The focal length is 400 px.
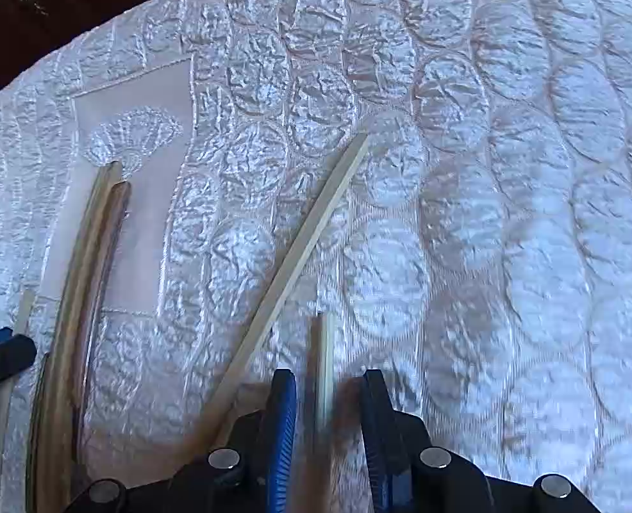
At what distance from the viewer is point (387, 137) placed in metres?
0.15

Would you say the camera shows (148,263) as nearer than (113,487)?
No

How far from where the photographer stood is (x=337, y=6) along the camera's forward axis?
15.2 cm

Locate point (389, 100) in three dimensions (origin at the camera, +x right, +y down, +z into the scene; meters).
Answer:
(0.030, -0.064, 0.151)

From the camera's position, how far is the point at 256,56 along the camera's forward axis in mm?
167

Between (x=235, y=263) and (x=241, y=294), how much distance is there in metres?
0.01

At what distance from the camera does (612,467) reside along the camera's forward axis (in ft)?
0.27

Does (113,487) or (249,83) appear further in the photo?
(249,83)

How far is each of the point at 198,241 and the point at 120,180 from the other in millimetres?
74

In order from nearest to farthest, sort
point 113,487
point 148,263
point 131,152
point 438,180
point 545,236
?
1. point 113,487
2. point 545,236
3. point 438,180
4. point 148,263
5. point 131,152

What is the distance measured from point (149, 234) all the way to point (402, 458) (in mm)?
145

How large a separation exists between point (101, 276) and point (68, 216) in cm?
6.1

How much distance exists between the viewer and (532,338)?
4.26 inches

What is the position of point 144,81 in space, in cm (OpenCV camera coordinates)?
(-9.4, -9.8, 18.9)

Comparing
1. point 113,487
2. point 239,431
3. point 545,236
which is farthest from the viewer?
point 545,236

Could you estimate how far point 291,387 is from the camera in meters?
0.11

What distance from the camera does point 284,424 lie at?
9.0cm

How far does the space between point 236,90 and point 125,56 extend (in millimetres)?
85

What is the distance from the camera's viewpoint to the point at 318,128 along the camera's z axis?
0.16m

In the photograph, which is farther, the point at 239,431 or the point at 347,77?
the point at 347,77

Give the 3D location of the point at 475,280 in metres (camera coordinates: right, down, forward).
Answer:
(0.052, 0.007, 0.122)

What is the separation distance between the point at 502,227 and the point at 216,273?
108 mm

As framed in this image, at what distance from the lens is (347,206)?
14.7 centimetres
